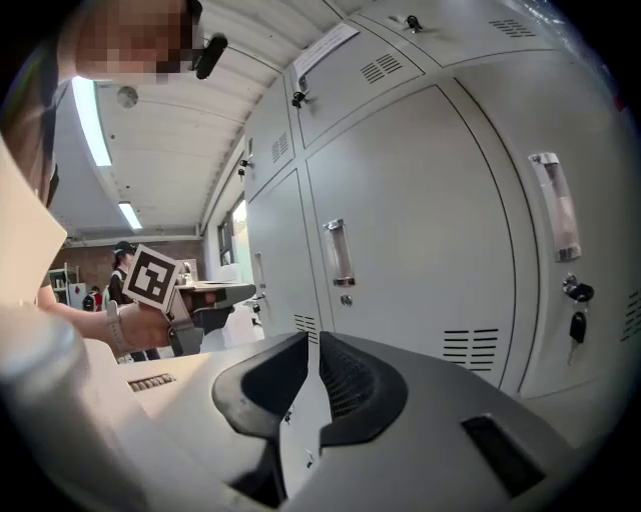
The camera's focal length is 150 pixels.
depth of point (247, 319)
The depth of point (247, 319) is 156.6 cm.
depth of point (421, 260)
The depth of point (421, 260) is 16.2 cm.
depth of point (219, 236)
The depth of point (219, 236) is 271.6 cm.
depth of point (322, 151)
The depth of point (322, 151) is 25.0 cm.
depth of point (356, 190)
The depth of point (356, 190) is 21.4 cm.
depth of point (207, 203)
The depth of point (207, 203) is 228.6 cm.
